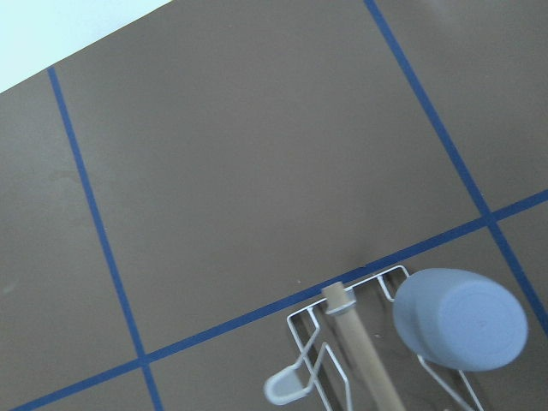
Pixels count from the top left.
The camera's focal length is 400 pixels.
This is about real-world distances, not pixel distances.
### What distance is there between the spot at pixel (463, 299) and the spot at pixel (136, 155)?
403 mm

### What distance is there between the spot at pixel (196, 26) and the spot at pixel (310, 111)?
189 mm

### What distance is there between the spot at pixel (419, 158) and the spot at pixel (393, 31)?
151 mm

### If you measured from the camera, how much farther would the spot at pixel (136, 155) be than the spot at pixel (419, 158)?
69 mm

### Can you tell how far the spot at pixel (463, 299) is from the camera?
248 mm

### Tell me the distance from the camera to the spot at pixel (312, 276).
437 mm

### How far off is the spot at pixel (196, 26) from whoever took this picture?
504 mm

